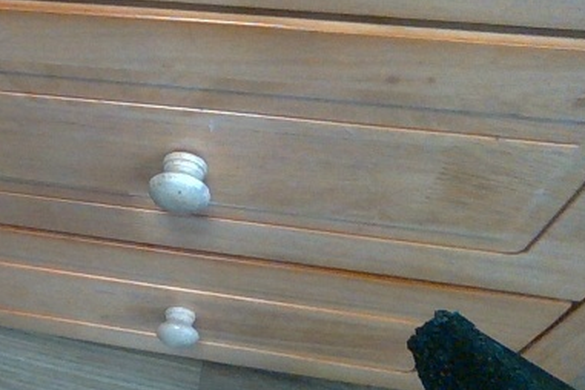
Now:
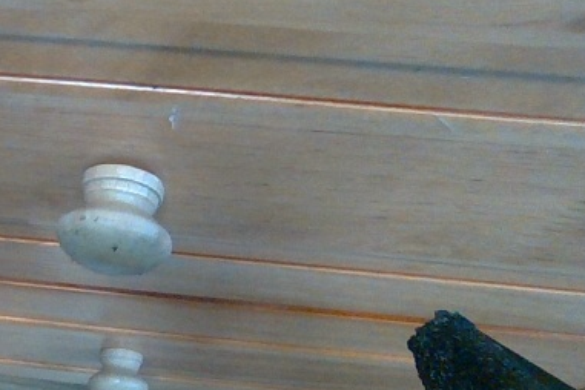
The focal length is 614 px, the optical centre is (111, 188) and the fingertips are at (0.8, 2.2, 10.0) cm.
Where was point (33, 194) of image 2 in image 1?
[133, 173]
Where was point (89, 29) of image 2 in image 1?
[171, 80]
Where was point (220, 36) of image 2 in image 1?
[231, 84]
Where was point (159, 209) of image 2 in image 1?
[204, 178]
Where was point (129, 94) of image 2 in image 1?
[189, 112]
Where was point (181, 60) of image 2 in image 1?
[214, 96]
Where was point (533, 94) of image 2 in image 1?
[386, 114]
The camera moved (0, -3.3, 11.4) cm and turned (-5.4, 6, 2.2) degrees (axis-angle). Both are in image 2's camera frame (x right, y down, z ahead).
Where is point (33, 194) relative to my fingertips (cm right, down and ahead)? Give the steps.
Match in image 1: (133, 173)
Lens distortion: small
Corrected for the turn = (133, 173) rotated by (5.4, -6, -2.2) degrees = (67, 115)
Shift in y = 115 - 194 = -79 px
Pixels from centre = 115 - 188 = -73 px
Depth = (focal length * move down - pixels from centre * move ahead) / shift = (614 * (-3.3) - (-73) * 11.4) / (-79) = (-2026.2 - (-832.2)) / (-79) = -1194 / (-79) = 15.1 cm
Right of the camera = (x - centre x) * depth / focal length = (33 - 111) * 15.1 / 614 = -1.9 cm
Down from the camera = (y - centre y) * depth / focal length = (194 - 188) * 15.1 / 614 = 0.1 cm
Offset = (right, down, depth) - fingertips = (-1.9, 0.1, 15.1) - (0.8, 2.2, 10.0) = (-2.7, -2.1, 5.1) cm
Between the fingers? no
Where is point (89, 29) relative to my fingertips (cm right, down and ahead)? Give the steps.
Match in image 1: (171, 80)
Lens distortion: small, but there's too little parallax to triangulate reliably
Depth ≈ 9.9 cm
Right of the camera = (x - centre x) * depth / focal length = (89 - 111) * 9.9 / 614 = -0.4 cm
Down from the camera = (y - centre y) * depth / focal length = (29 - 188) * 9.9 / 614 = -2.6 cm
Offset = (right, down, depth) - fingertips = (-0.4, -2.6, 9.9) - (0.8, 2.2, 10.0) = (-1.2, -4.8, -0.1) cm
Between the fingers? no
